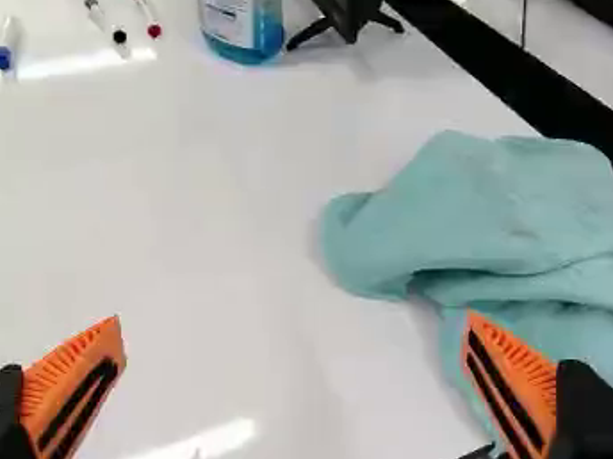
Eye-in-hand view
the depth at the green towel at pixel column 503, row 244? 26.0 cm
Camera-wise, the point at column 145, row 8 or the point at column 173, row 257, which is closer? The point at column 173, row 257
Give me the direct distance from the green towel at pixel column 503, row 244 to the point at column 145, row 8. 53.6 cm
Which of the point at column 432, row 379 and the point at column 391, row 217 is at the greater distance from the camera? The point at column 391, row 217
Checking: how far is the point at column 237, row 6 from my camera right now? 44.6 cm
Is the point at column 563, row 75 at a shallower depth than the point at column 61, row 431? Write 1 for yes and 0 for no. 0
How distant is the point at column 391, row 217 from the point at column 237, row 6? 29.2 cm
